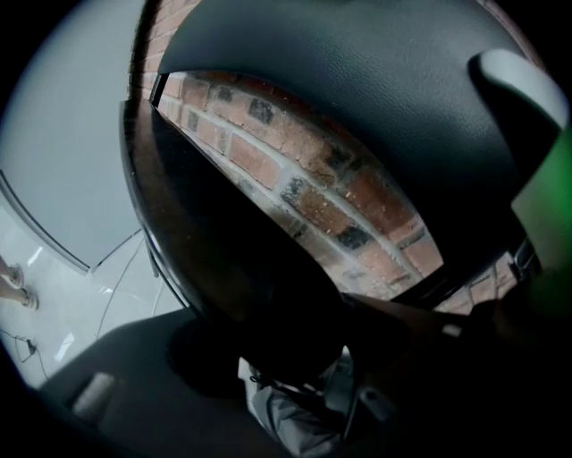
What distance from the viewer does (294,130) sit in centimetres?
12.7

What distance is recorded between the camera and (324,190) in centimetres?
15.3

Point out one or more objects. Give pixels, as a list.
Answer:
- dark seat panel [223, 269]
- padded backrest [357, 89]

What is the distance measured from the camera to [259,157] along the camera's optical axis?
16.9 centimetres

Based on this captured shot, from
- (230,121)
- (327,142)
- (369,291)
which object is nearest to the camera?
(327,142)

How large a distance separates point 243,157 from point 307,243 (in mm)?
167

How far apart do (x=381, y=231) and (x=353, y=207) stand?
0.149ft

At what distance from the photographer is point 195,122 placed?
182mm

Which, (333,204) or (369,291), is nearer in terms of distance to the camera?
(333,204)

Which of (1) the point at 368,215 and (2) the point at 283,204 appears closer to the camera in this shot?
(1) the point at 368,215

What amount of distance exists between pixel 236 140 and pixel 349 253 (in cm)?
23.5

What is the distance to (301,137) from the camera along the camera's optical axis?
5.07 inches

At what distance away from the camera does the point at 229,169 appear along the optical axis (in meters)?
0.208

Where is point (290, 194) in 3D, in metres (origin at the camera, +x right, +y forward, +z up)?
(0.001, 0.180, 0.046)

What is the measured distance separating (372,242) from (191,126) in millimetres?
373

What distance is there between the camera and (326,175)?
14.2 centimetres

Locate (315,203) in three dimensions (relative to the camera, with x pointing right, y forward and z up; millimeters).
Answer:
(32, 169, 32)

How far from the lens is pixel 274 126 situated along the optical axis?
13.4 cm
